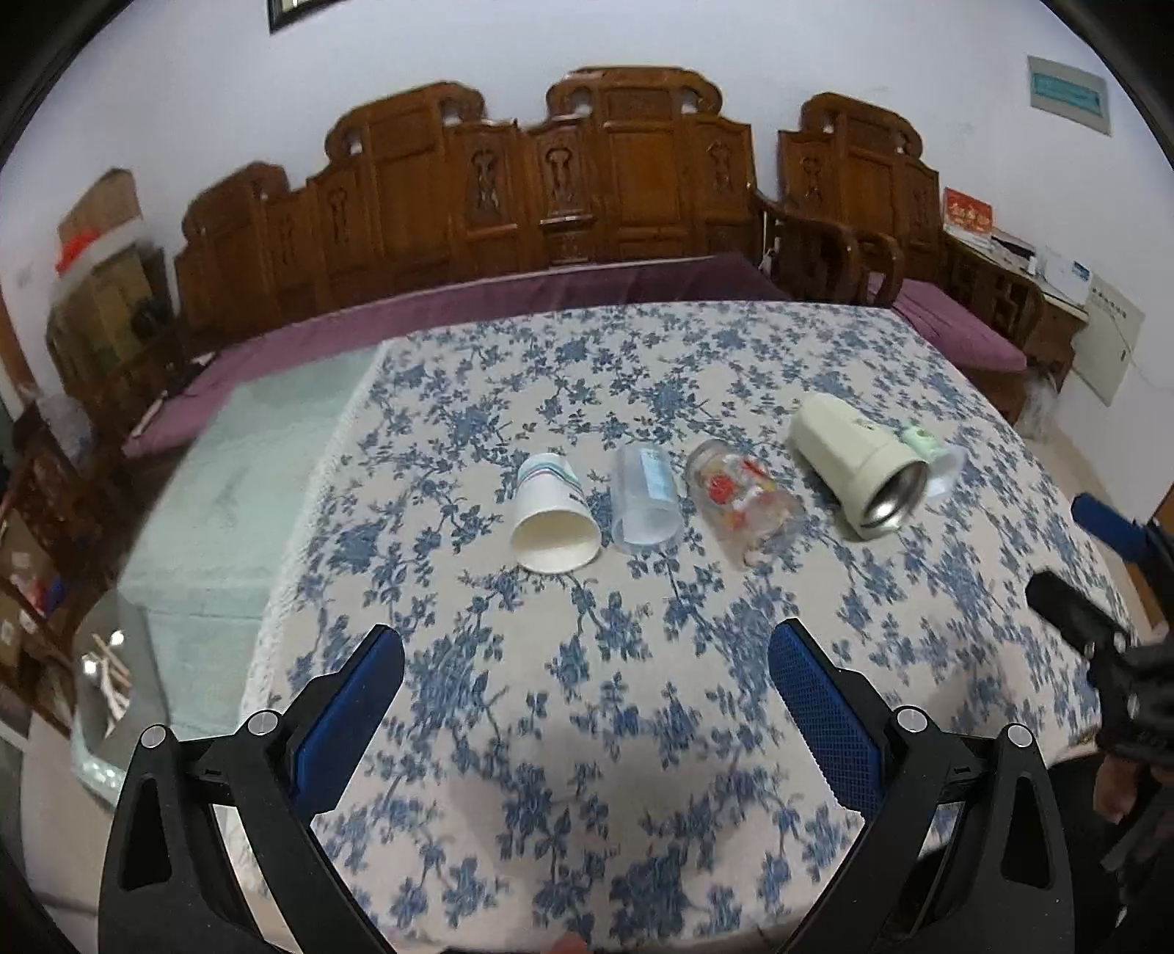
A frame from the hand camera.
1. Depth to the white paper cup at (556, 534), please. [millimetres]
347
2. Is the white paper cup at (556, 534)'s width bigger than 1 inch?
Yes
